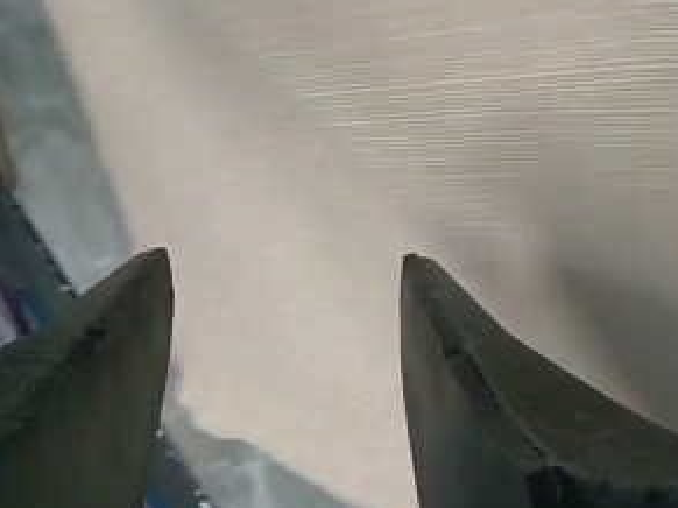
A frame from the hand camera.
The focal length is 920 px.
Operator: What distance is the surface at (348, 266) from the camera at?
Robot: The depth of the surface at (348, 266) is 22.1cm.
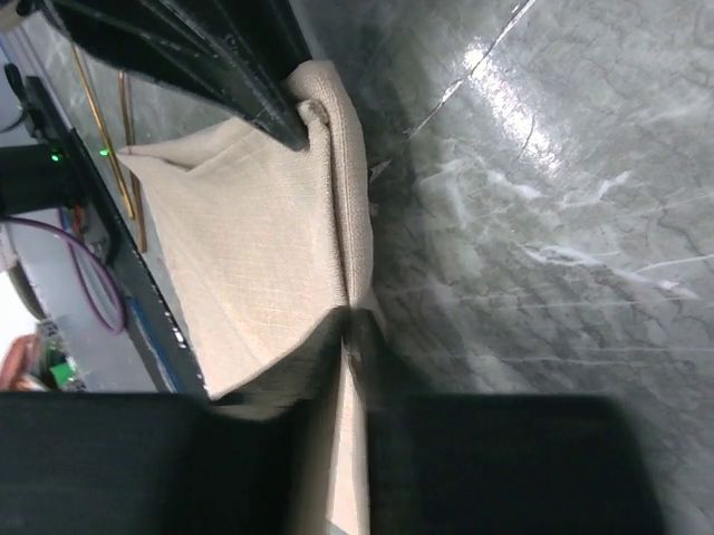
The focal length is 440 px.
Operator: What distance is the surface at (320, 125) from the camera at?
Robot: The depth of the surface at (320, 125) is 14.7cm.
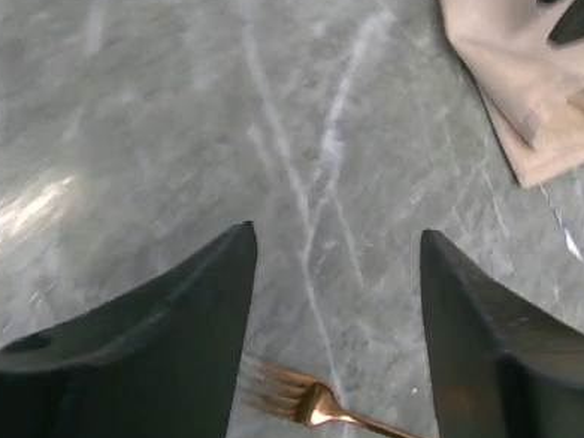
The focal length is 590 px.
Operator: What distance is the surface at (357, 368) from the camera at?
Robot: The depth of the surface at (357, 368) is 32.9cm.
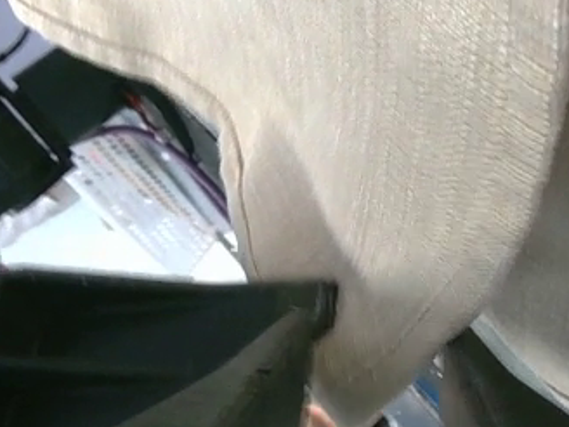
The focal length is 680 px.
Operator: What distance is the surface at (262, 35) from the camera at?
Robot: The depth of the surface at (262, 35) is 15.4cm.
